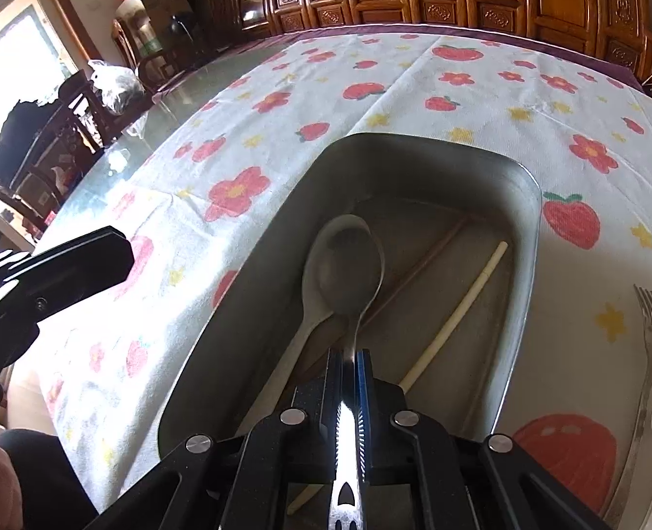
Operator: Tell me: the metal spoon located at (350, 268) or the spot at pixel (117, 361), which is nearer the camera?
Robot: Pretty sure it's the metal spoon located at (350, 268).
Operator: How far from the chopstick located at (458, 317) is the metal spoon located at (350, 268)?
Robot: About 6.6 cm apart.
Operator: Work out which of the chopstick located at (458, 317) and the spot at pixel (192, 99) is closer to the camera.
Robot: The chopstick located at (458, 317) is closer.
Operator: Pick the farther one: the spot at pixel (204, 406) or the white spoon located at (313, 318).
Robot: My answer is the white spoon located at (313, 318).
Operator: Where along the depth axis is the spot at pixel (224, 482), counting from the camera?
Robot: 6.1 cm.
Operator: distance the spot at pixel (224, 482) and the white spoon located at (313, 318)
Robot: Best guess: 11.0 cm.
